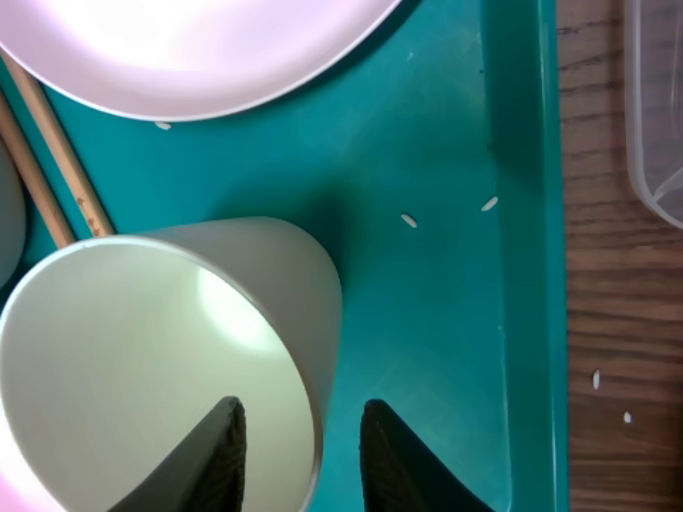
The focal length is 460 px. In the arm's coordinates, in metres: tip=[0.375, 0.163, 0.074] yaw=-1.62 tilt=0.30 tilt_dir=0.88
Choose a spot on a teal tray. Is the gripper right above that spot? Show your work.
Teal tray: pixel (416, 134)
Where the gripper would land: (348, 307)
Gap right in the picture: about 0.019 m
Gap up in the picture: about 0.058 m
Picture right, in the arm's axes = (cos(yaw), sin(yaw)) = (cos(-1.62), sin(-1.62)) = (-0.049, -0.999)
Picture up, in the arm's axes = (-sin(yaw), cos(yaw)) = (0.999, -0.049)
Move = gap right * picture right + gap up * picture up = 0.019 * (-0.049, -0.999) + 0.058 * (0.999, -0.049) = (0.057, -0.022) m
Goal = tip + move = (0.375, 0.163) + (0.057, -0.022) = (0.432, 0.141) m
Length of the move = sqrt(0.057^2 + (-0.022)^2) = 0.061 m
Lined up (within 0.02 m)? 0.061 >= 0.02, so no
